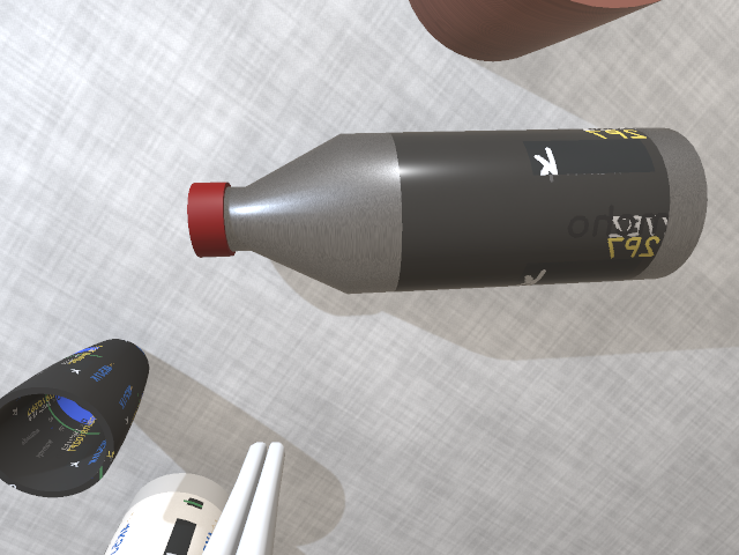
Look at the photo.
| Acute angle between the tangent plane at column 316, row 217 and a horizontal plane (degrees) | 28 degrees |
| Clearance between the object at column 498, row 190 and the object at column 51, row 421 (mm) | 61 mm |
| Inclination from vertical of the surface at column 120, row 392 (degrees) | 5 degrees |
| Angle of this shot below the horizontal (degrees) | 74 degrees |
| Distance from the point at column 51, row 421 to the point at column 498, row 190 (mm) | 210 mm |
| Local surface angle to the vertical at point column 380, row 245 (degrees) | 77 degrees |
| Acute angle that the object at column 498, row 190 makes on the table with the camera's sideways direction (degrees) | 1 degree |
